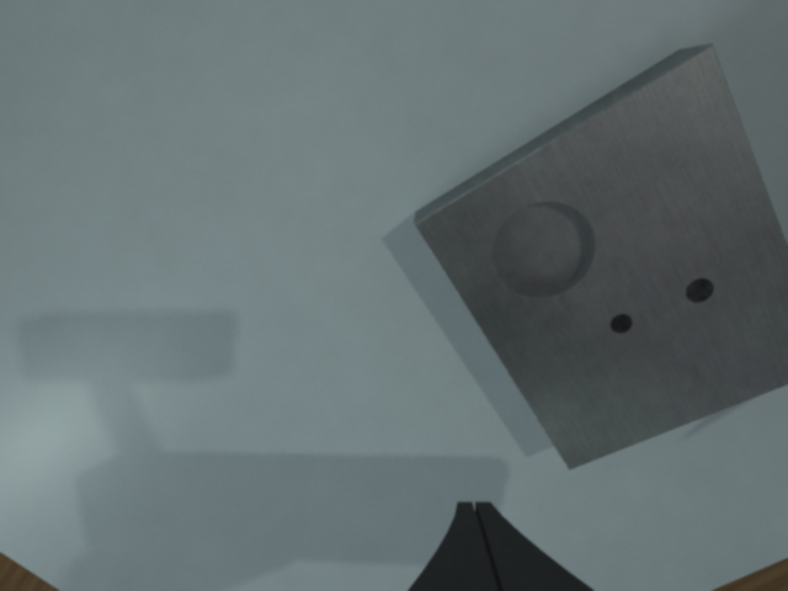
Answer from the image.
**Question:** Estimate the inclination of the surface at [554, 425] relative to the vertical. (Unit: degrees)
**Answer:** About 90°.

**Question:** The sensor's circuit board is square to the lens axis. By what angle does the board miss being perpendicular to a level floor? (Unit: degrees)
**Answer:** About 67°.

